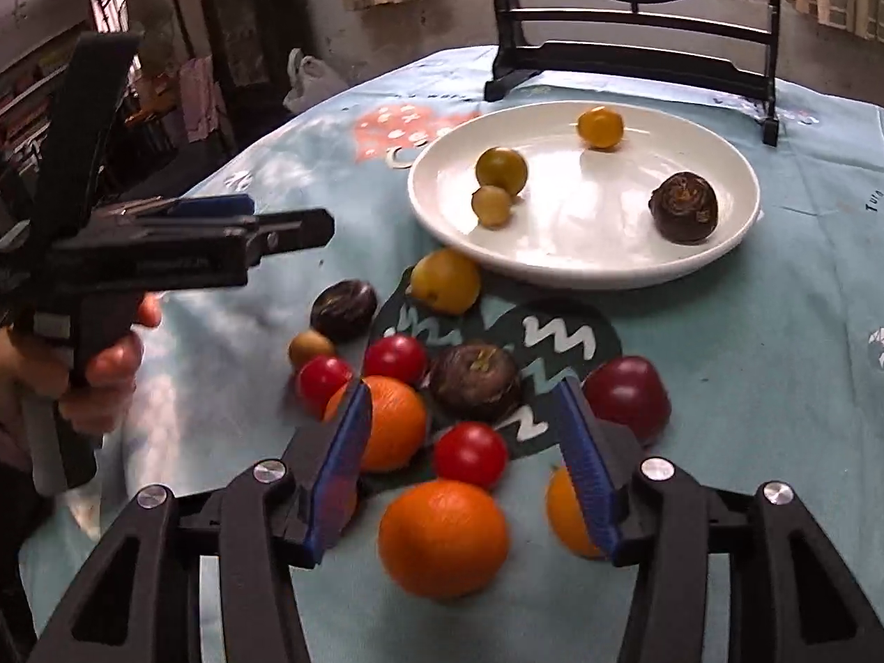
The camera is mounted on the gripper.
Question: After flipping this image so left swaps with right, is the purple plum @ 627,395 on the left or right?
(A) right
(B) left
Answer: (B)

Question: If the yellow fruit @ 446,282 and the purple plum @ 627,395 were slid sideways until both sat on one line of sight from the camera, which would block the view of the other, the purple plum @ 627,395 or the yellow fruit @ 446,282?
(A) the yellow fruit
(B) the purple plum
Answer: (B)

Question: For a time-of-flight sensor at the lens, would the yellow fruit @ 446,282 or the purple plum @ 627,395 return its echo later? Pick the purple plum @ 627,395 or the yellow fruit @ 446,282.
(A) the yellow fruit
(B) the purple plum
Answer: (A)

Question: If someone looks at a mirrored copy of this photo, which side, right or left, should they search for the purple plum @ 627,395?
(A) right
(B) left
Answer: (B)

